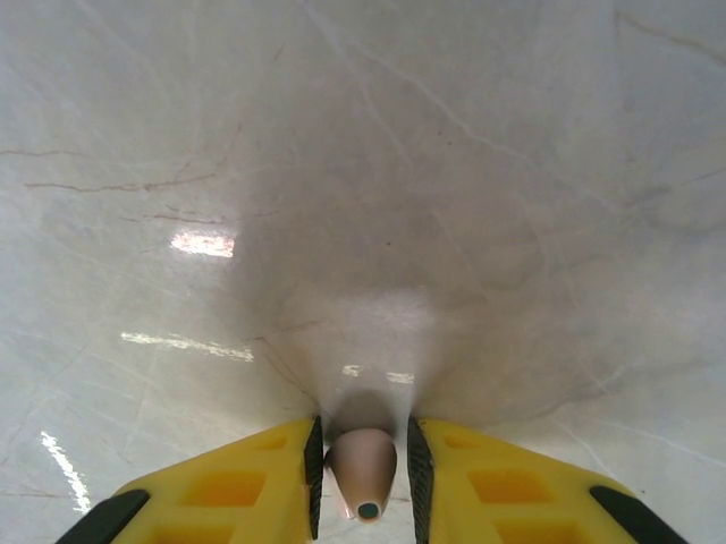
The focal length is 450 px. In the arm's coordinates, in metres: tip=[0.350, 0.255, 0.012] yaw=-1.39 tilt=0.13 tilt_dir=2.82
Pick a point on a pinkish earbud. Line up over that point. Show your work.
Pinkish earbud: at (363, 467)
Going straight down, the gripper lands at: (364, 441)
Error right in the picture ≈ 0.000 m
Error up in the picture ≈ 0.004 m
Picture right, in the arm's axes = (cos(yaw), sin(yaw)) = (cos(-1.39), sin(-1.39)) = (0.180, -0.984)
Picture up, in the arm's axes = (-sin(yaw), cos(yaw)) = (0.984, 0.180)
Move = error right × picture right + error up × picture up = 0.000 × (0.180, -0.984) + 0.004 × (0.984, 0.180) = (0.004, 0.001) m
New position = tip + move = (0.350, 0.255) + (0.004, 0.001) = (0.354, 0.256) m
Distance to move = √(0.004² + 0.001²) = 0.004 m
Lined up before the move (within 0.02 m)? 0.004 < 0.02, so yes
